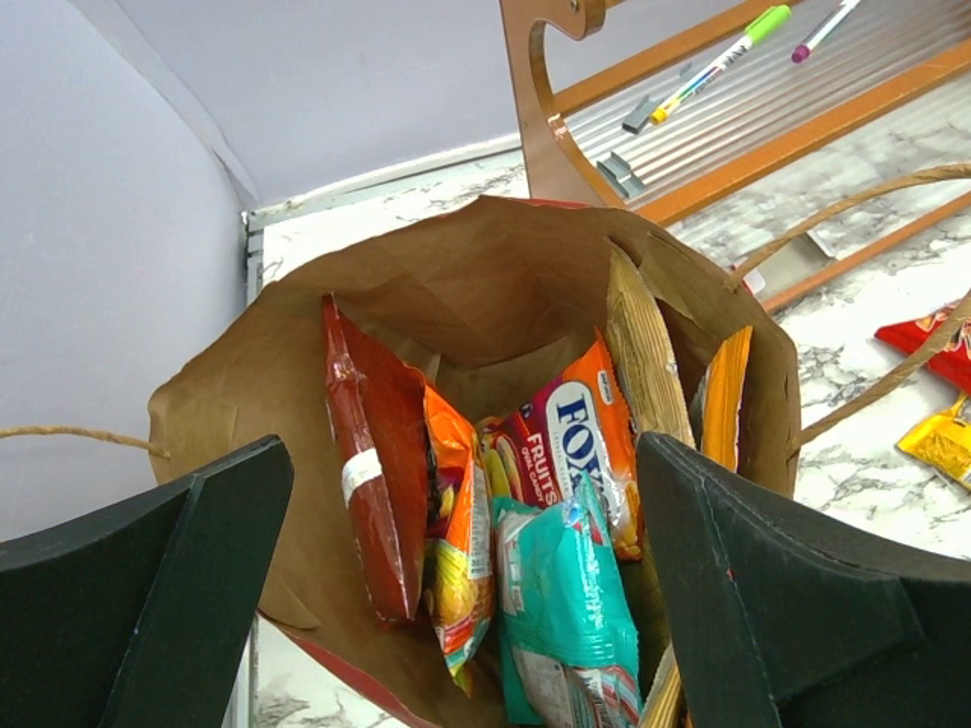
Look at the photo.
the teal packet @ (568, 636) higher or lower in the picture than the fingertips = lower
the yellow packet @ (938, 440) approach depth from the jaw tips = 15.1 cm
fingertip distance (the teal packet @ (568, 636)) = 13.9 cm
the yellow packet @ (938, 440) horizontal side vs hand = right
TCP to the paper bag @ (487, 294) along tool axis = 19.3 cm
